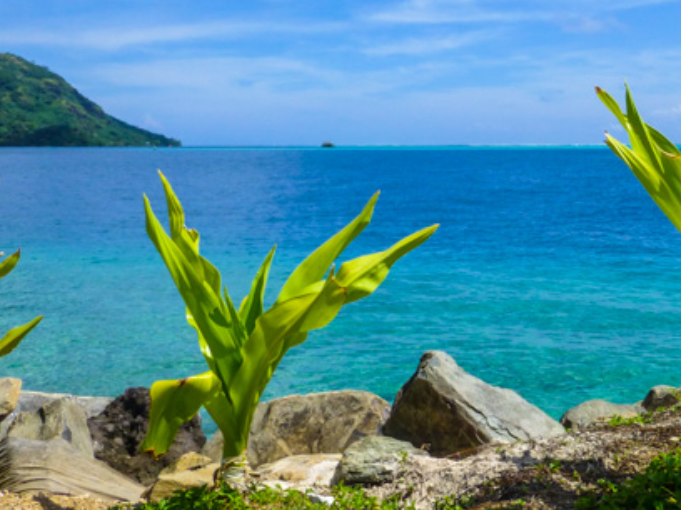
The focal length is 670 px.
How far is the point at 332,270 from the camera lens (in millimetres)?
3342

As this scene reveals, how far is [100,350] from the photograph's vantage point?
486 inches

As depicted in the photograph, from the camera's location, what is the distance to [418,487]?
347 centimetres

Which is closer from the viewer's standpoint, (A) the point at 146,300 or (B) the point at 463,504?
(B) the point at 463,504

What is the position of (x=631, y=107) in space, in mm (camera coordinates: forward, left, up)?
(2408, -1121, 564)

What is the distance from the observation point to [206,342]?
3.45 metres

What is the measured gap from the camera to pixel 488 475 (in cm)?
338

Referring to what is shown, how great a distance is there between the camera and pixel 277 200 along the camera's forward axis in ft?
144

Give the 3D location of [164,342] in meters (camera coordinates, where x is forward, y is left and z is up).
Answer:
(12.58, 3.00, -1.48)

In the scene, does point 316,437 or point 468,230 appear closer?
point 316,437

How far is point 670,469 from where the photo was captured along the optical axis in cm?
283

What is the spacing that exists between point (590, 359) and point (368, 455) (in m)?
7.57

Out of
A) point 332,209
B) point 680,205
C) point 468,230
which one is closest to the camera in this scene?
point 680,205

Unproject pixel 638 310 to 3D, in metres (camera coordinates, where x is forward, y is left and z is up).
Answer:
(13.04, -6.03, -1.16)

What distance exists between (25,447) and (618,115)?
152 inches

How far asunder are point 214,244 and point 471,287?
38.6ft

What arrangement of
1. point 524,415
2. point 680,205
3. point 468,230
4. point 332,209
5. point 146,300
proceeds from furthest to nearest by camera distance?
point 332,209, point 468,230, point 146,300, point 524,415, point 680,205

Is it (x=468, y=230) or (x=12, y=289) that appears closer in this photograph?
(x=12, y=289)

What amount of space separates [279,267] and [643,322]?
35.8 ft

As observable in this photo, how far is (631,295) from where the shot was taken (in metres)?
14.4

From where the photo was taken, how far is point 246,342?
3376 mm

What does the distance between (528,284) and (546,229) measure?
39.4 ft

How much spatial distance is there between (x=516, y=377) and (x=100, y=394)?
605 centimetres
